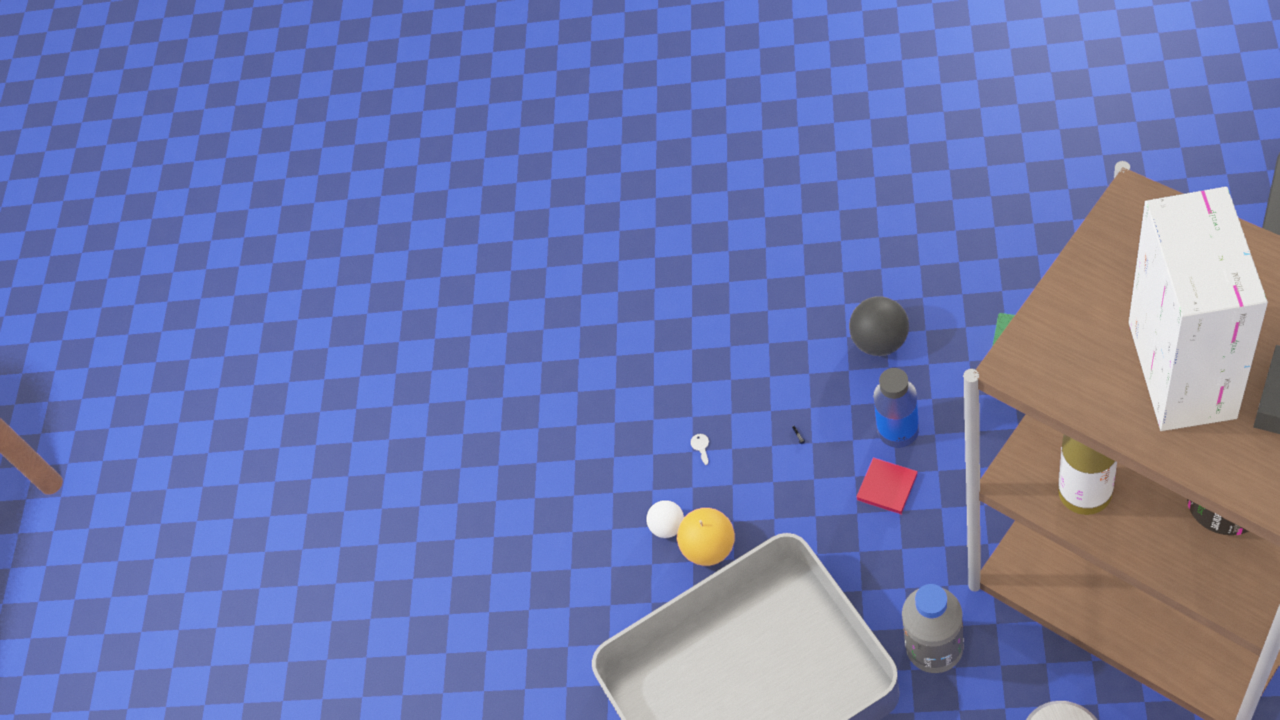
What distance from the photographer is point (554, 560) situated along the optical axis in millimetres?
1820

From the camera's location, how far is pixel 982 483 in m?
1.532

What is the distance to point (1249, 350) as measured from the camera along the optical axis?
120.8 cm

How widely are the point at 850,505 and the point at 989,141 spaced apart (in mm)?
509

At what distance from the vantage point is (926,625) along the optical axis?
1.601 metres

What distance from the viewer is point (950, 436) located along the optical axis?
1.813 metres

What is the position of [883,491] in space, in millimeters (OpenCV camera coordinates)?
(261, 141, 1784)

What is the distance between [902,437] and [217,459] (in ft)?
2.626

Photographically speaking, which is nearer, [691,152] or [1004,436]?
[1004,436]

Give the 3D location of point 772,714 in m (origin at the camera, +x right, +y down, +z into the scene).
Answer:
(0.134, 0.358, 1.685)

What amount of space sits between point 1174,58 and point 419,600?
1.107 meters

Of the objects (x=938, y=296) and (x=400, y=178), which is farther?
(x=400, y=178)

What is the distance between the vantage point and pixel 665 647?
5.716ft

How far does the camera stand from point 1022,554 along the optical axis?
171.1cm

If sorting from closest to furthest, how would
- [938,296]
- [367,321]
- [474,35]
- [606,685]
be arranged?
[606,685] → [938,296] → [367,321] → [474,35]

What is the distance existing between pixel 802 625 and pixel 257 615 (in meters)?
0.606

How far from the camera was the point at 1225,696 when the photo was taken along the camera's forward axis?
160.0 cm
